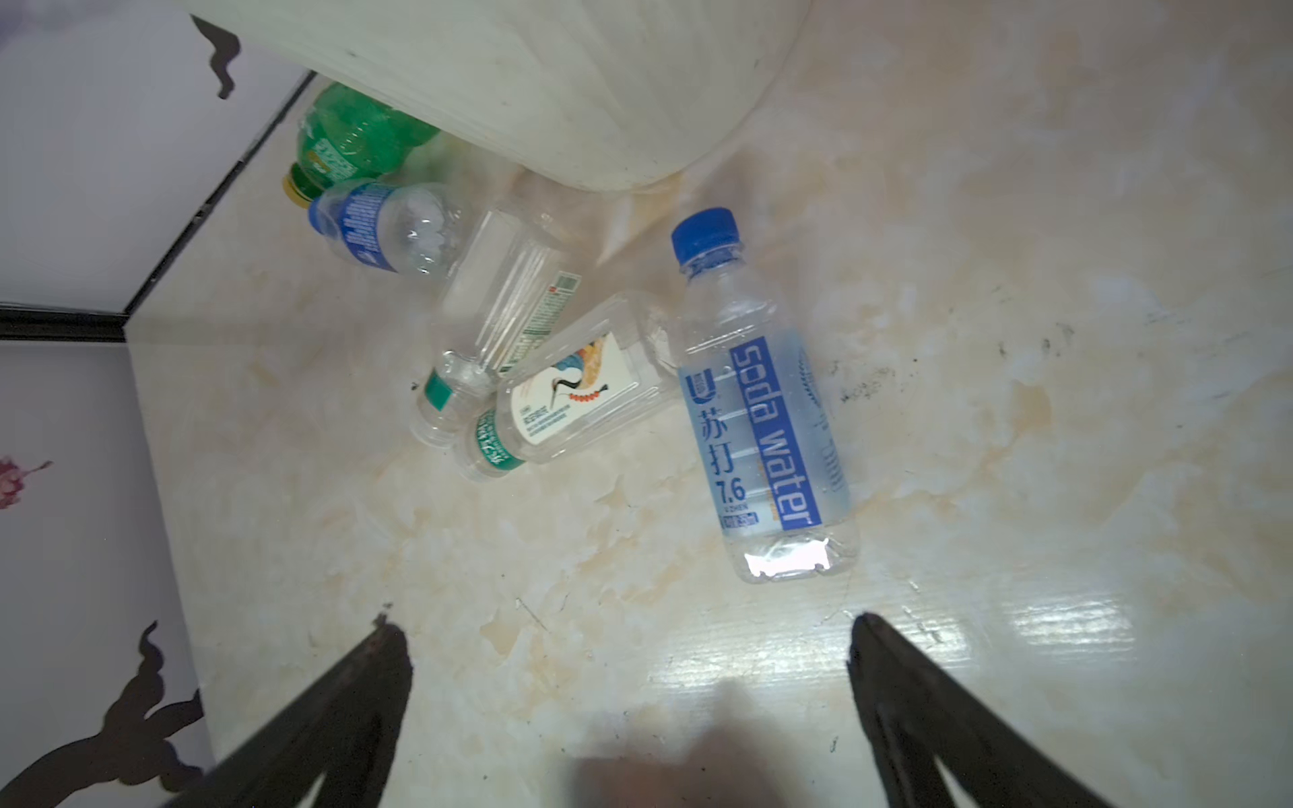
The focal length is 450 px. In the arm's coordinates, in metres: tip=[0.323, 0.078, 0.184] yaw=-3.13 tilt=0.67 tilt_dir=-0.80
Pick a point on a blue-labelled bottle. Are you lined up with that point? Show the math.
Blue-labelled bottle: pixel (770, 458)
Where the gripper would land if lowered straight down: (750, 508)
Gap right in the picture: about 0.009 m
Gap up in the picture: about 0.020 m
Picture right, in the arm's axes = (cos(yaw), sin(yaw)) = (cos(-3.13), sin(-3.13)) = (-1.000, -0.012)
Picture up, in the arm's axes = (-sin(yaw), cos(yaw)) = (0.012, -1.000)
Move = gap right * picture right + gap up * picture up = 0.009 * (-1.000, -0.012) + 0.020 * (0.012, -1.000) = (-0.009, -0.020) m
New position = tip + move = (0.323, 0.078) + (-0.009, -0.020) = (0.314, 0.058) m
Distance to move = sqrt((-0.009)^2 + (-0.020)^2) = 0.022 m
Lined up (within 0.02 m)? 0.022 >= 0.02, so no
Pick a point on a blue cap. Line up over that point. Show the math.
Blue cap: pixel (707, 231)
Where the gripper would land if lowered straight down: (750, 508)
Gap right in the picture: about -0.022 m
Gap up in the picture: about 0.117 m
Picture right, in the arm's axes = (cos(yaw), sin(yaw)) = (cos(-3.13), sin(-3.13)) = (-1.000, -0.012)
Picture up, in the arm's axes = (-sin(yaw), cos(yaw)) = (0.012, -1.000)
Move = gap right * picture right + gap up * picture up = -0.022 * (-1.000, -0.012) + 0.117 * (0.012, -1.000) = (0.023, -0.117) m
New position = tip + move = (0.323, 0.078) + (0.023, -0.117) = (0.346, -0.039) m
Distance to move = sqrt(0.023^2 + (-0.117)^2) = 0.119 m
Already lined up (within 0.02 m)? 0.119 >= 0.02, so no
